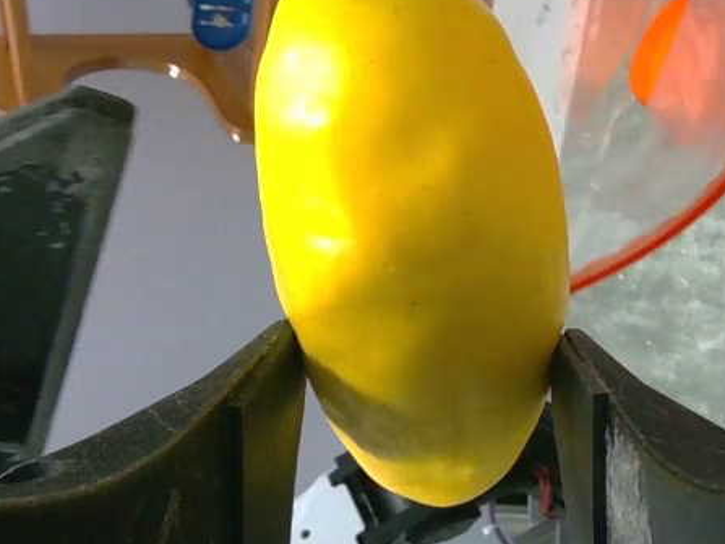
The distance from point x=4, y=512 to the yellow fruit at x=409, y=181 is 2.5 inches.
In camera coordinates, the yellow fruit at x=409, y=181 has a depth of 3.9 inches.
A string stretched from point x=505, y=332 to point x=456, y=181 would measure 1.1 inches.
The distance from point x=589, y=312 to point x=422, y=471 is 14.1 inches.
